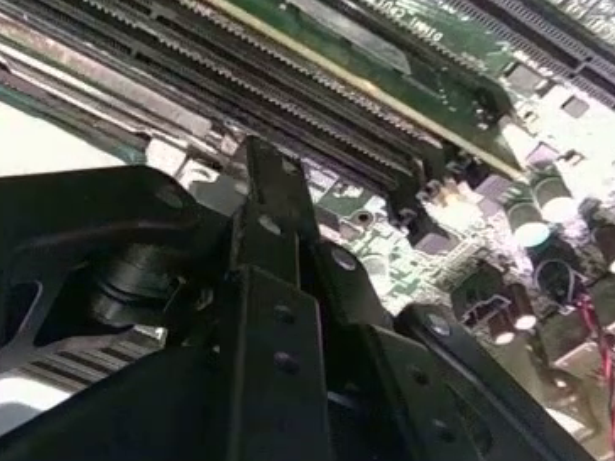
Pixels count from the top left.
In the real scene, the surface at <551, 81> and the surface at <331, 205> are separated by 6.0 cm, point to point.
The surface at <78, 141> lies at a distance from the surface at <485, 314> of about 11.9 cm.
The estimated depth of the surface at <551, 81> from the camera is 15.7 cm.
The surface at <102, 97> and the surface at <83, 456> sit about 10.7 cm from each other.
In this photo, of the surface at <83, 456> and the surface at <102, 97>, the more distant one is the surface at <102, 97>.
